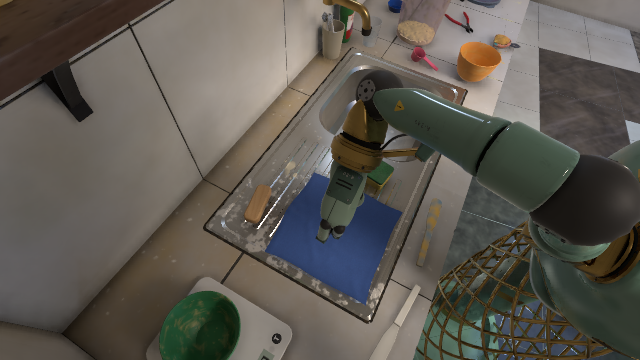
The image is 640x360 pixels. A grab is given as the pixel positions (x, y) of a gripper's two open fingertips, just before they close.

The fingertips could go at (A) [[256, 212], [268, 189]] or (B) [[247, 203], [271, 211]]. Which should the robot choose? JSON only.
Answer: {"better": "B", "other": "finger_hits_object"}

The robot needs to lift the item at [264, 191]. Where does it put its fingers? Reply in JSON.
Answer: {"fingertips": [[246, 202], [273, 209]]}

